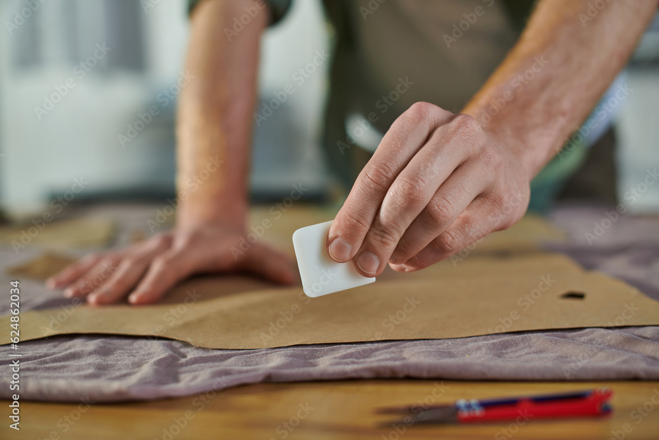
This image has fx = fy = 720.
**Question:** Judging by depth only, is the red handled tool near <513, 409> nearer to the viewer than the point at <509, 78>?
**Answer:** yes

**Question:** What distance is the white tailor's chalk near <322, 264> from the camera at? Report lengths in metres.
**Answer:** 0.389 m

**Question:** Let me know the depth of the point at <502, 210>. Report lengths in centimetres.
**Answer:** 40.9 cm

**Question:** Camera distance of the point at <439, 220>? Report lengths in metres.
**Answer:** 0.380 m

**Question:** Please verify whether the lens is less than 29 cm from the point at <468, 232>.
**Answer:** no

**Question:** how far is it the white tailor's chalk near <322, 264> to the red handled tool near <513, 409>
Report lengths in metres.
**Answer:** 0.127 m

